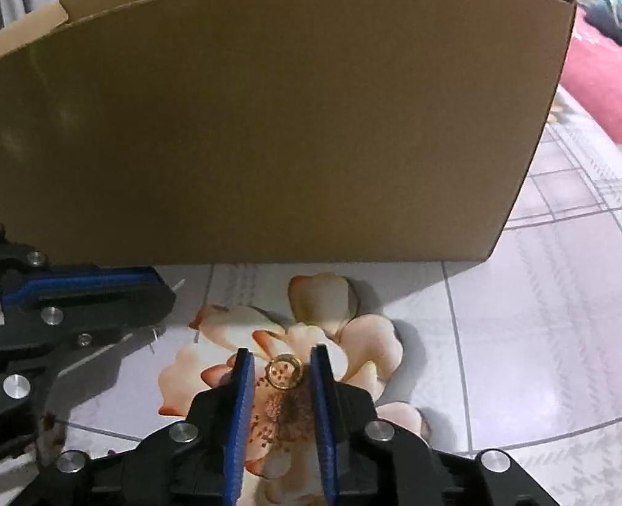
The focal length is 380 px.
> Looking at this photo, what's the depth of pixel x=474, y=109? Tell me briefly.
Somewhere near 98 mm.
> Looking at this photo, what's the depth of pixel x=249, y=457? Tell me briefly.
Estimated at 110 mm.
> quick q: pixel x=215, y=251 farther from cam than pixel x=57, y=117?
yep
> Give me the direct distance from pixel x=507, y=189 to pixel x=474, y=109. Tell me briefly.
About 39 mm apart.
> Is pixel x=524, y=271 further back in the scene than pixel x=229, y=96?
yep
